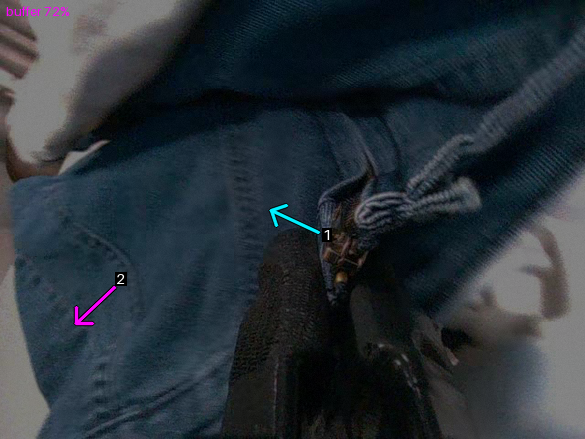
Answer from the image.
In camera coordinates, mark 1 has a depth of 125 millimeters.
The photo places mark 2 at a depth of 202 millimeters.
